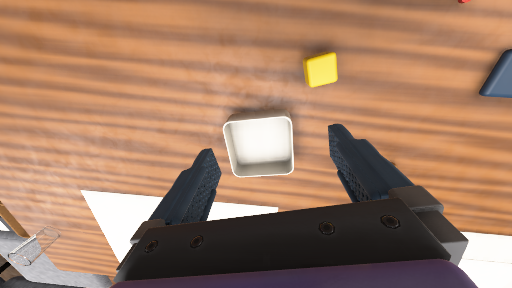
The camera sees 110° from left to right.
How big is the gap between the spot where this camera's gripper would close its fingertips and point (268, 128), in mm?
236

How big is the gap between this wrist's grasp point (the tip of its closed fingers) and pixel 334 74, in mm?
211

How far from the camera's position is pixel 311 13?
29.0cm

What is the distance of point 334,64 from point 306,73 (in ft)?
0.143

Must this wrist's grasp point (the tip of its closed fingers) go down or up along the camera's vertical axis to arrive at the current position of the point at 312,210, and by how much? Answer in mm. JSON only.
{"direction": "down", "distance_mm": 17}

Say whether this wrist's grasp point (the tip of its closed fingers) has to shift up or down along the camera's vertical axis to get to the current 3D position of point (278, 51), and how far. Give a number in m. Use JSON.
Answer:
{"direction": "up", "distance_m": 0.169}

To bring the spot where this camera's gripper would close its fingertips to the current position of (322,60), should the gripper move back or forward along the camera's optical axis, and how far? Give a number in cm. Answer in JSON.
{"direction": "forward", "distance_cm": 12.7}

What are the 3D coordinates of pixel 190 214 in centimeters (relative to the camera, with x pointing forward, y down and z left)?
(10.7, 4.1, 3.8)

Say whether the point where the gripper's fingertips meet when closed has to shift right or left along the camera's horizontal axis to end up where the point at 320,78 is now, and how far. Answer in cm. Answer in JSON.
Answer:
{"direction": "right", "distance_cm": 9.2}

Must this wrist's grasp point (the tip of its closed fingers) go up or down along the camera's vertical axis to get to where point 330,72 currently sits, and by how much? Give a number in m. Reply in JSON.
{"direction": "up", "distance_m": 0.119}

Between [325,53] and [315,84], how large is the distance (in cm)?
4.7

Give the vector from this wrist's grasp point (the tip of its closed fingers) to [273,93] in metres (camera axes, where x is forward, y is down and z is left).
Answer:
(0.201, -0.105, -0.022)

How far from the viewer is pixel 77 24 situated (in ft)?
1.052

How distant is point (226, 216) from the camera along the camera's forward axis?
1.713 feet

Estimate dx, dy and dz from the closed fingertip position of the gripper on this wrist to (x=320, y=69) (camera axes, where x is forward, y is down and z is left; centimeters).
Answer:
(13.3, -12.3, -9.0)

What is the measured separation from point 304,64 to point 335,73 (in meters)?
0.053

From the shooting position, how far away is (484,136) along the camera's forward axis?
14.35 inches

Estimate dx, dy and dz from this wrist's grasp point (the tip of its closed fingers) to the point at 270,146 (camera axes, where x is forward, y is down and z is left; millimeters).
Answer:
(253, -1, -21)

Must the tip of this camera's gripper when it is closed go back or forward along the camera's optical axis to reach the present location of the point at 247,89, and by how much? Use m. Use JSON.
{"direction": "forward", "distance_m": 0.200}

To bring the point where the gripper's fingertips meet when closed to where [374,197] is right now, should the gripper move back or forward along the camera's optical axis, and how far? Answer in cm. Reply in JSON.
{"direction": "back", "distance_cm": 7.8}
